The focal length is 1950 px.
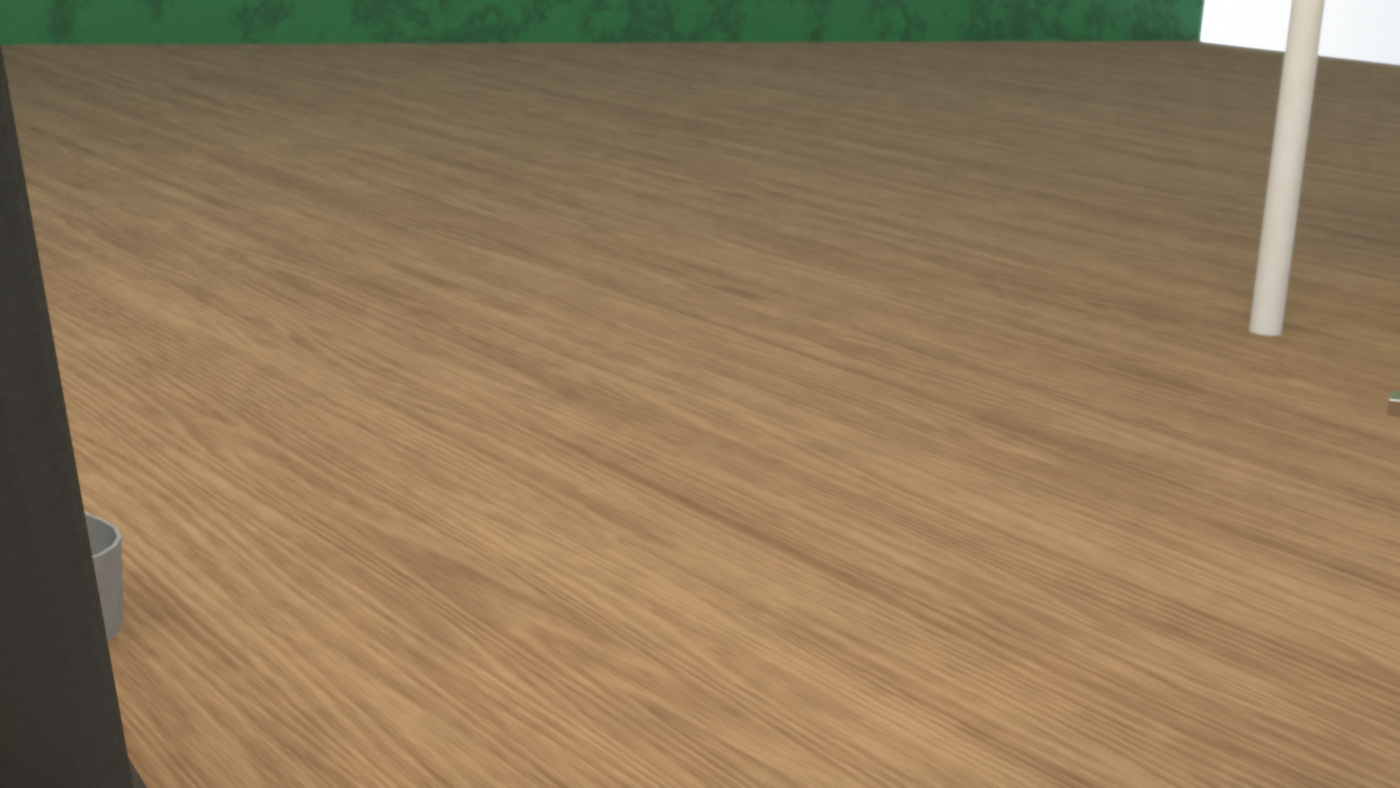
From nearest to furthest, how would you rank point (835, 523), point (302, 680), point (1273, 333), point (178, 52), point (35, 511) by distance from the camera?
point (35, 511), point (302, 680), point (835, 523), point (1273, 333), point (178, 52)

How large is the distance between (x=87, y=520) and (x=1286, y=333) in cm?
114.0

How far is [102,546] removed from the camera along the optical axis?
0.950 metres

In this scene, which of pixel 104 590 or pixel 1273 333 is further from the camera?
pixel 1273 333

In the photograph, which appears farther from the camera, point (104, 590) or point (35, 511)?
point (104, 590)

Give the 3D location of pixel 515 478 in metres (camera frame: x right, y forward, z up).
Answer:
(-0.113, 1.196, -0.052)

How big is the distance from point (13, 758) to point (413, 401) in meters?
0.988

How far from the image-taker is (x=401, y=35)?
13.494 feet

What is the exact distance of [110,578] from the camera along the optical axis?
91.2cm

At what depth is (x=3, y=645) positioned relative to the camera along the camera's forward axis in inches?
14.43

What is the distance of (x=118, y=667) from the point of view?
886 mm

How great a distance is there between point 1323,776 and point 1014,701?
14.0cm

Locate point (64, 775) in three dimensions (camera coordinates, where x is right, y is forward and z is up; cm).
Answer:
(-12.5, 38.2, -7.5)

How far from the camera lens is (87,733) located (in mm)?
386

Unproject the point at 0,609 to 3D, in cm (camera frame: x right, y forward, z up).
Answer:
(-13.1, 36.5, -4.0)

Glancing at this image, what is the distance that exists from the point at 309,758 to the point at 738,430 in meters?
0.569

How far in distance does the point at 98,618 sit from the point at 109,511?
0.732 metres

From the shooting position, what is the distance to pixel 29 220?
0.371 m

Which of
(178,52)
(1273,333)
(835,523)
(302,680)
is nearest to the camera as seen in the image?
(302,680)

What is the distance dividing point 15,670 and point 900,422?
1038 millimetres

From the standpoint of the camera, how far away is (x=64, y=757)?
381mm

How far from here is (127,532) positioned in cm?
106.3
